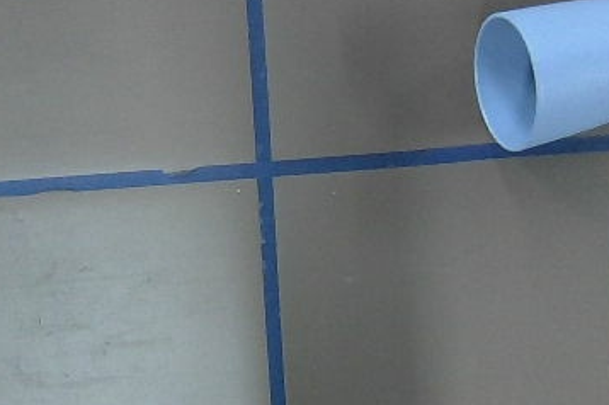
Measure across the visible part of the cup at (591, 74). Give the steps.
Physical size ≈ 6.9 cm
Opposite edges: (570, 2), (605, 121)
Apparent size = √((605 − 570)² + (121 − 2)²) = 124 px
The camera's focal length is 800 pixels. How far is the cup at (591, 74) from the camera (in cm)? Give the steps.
Depth = focal length × physical size / apparent size = 800 × 6.9 / 124 = 44.5 cm
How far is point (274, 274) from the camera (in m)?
0.516
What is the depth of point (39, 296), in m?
0.515
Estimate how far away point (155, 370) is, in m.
0.525
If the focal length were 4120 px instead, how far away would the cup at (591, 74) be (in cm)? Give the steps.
Depth = focal length × physical size / apparent size = 4120 × 6.9 / 124 = 229.3 cm
